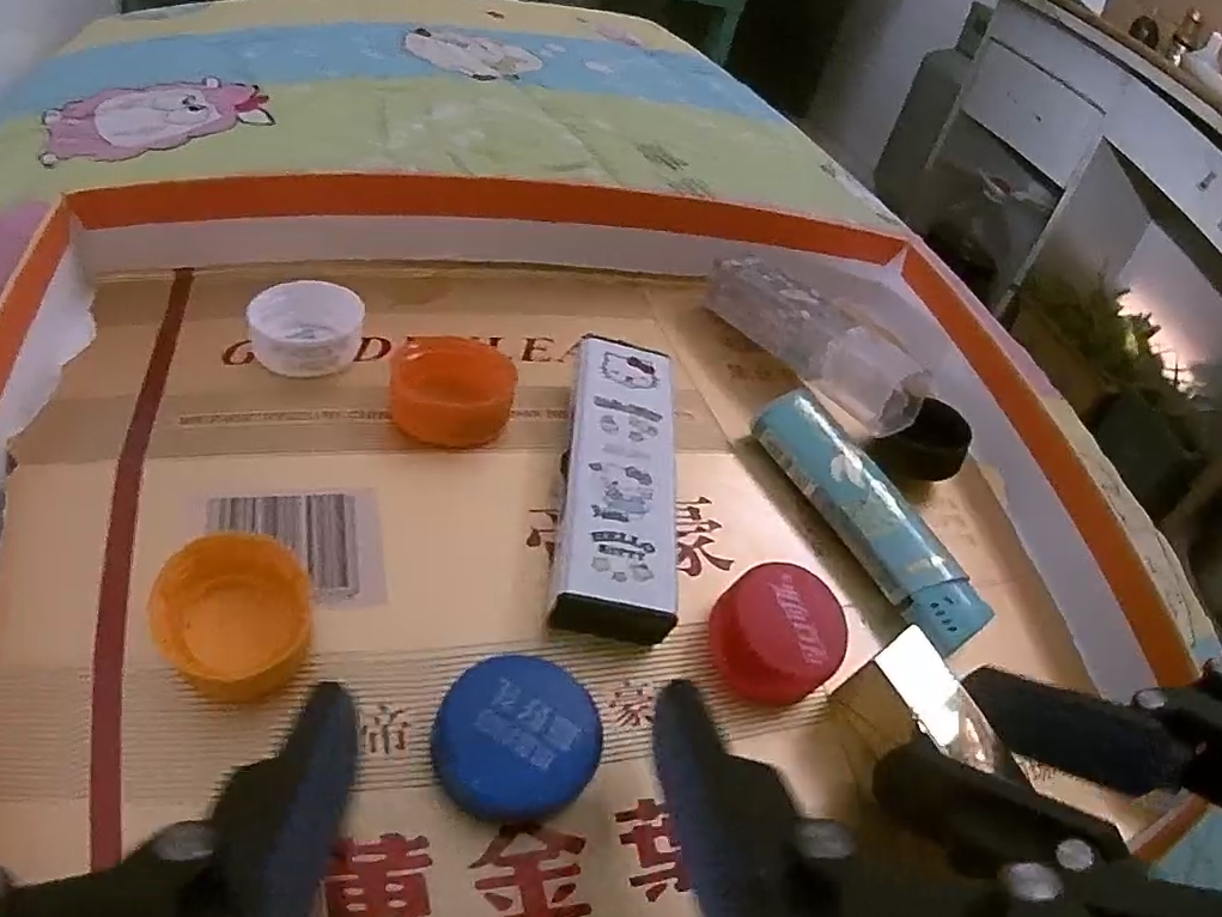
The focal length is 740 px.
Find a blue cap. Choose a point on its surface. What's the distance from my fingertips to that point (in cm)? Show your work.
Where the fingertips would meet: at (506, 696), depth ≈ 13.1 cm
Blue cap: at (515, 733), depth ≈ 11.9 cm
Forward = object depth - fingertip depth = 11.9 - 13.1 = -1.2 cm
Right of the fingertips ≈ 0.1 cm
Down from the fingertips ≈ 0.3 cm
Total distance = sqrt(forward^2 + right^2 + down^2) = sqrt((-1.2)^2 + 0.1^2 + 0.3^2) = 1.2 cm
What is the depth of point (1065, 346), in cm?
98.2
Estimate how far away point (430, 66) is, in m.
0.363
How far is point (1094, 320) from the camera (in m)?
1.001
